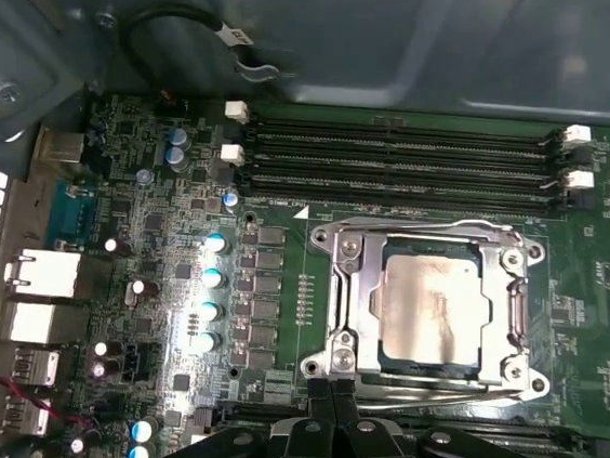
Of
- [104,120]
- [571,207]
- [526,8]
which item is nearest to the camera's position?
[526,8]

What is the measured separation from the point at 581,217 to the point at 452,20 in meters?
0.109

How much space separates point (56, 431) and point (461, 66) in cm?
21.2

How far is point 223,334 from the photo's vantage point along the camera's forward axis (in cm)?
18.0

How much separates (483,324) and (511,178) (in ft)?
0.221

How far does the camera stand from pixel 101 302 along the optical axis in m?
0.183

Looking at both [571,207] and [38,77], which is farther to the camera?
[571,207]

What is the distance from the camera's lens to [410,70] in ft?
0.577

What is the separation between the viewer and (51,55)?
13.6cm

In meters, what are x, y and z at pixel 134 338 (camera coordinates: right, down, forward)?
(-0.072, 0.046, 0.180)

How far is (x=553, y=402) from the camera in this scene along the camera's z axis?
17.5cm

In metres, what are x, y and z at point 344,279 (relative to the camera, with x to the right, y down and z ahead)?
(0.017, 0.021, 0.181)

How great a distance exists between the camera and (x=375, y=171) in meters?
0.192

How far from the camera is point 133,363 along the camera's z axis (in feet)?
0.559

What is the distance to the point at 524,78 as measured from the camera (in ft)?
0.567

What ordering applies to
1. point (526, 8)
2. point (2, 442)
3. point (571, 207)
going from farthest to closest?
point (571, 207), point (2, 442), point (526, 8)

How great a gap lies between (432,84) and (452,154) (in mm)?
33

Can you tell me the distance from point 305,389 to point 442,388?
0.056 m

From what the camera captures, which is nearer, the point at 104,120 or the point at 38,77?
the point at 38,77

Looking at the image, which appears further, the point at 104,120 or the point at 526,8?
the point at 104,120

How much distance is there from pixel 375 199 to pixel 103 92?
0.455 feet

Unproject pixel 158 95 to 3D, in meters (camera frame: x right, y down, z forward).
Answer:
(-0.069, -0.063, 0.202)

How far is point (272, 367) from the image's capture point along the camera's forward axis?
176 millimetres
